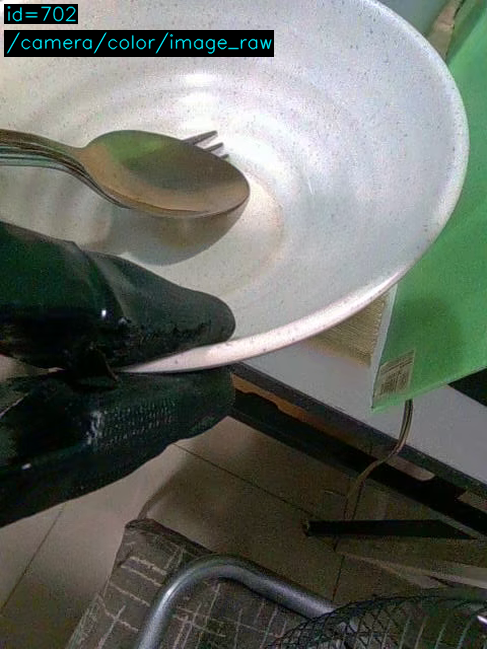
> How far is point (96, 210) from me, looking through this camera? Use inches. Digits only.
6.1
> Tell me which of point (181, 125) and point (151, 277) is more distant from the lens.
point (181, 125)
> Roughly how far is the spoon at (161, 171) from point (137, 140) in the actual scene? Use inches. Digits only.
0.7
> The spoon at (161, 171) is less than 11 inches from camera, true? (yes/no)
Yes
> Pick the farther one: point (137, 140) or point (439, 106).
point (137, 140)
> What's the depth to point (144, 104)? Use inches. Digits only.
6.7
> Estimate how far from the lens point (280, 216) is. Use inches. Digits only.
6.1
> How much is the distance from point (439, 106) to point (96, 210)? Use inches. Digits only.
4.7
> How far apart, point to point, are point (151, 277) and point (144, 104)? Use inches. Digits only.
5.2
